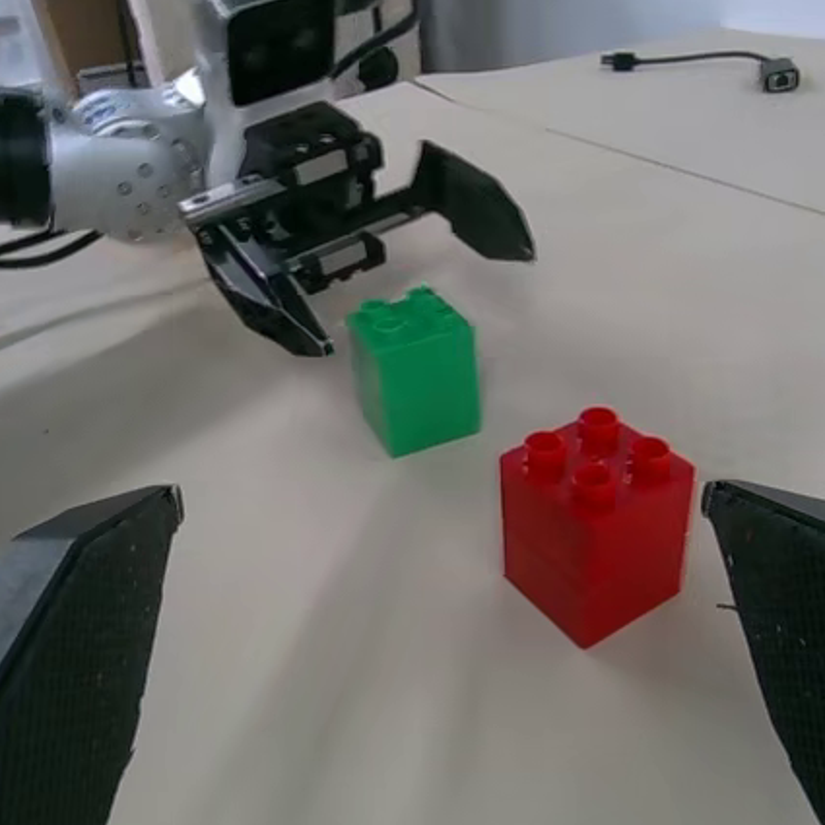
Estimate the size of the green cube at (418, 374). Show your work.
Actual size ≈ 4.7 cm
Edges: (400, 301), (436, 444)
Apparent size = √((436 − 400)² + (444 − 301)²) = 147 px
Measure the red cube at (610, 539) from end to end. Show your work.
Actual size ≈ 4.9 cm
Edges: (544, 431), (653, 609)
Apparent size = √((653 − 544)² + (609 − 431)²) = 209 px
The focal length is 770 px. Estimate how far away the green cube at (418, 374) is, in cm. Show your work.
Distance = focal length × actual size ÷ apparent size = 770 × 4.7 ÷ 147 = 24.6 cm
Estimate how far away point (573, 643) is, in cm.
17.7
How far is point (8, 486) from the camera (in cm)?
25.7
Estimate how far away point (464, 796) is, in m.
0.149
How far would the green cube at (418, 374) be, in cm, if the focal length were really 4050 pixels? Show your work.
Distance = focal length × actual size ÷ apparent size = 4050 × 4.7 ÷ 147 = 129.5 cm
